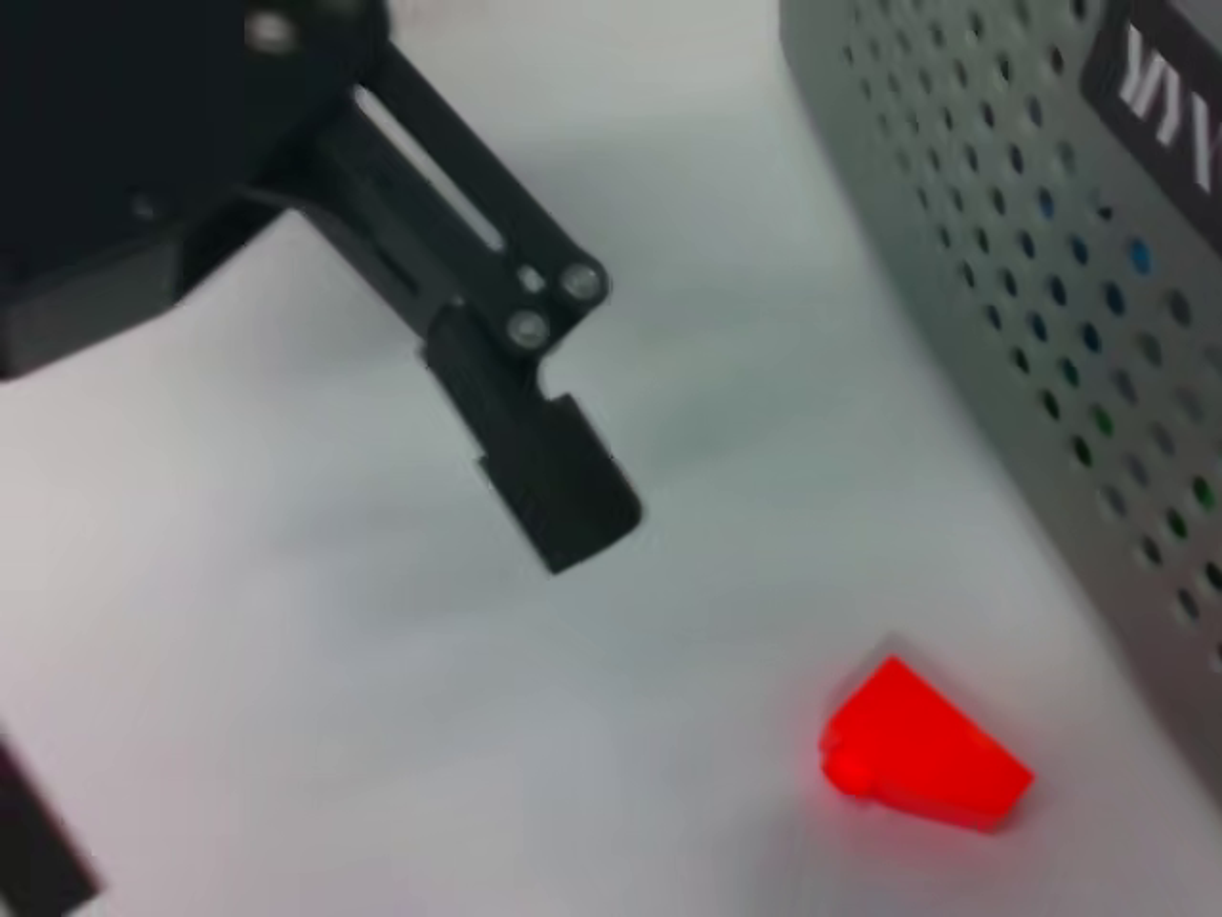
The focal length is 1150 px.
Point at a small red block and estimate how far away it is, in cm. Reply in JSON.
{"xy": [927, 755], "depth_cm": 19.8}
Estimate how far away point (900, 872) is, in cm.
20.0
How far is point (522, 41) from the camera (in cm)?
29.9
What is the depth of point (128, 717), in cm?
21.6
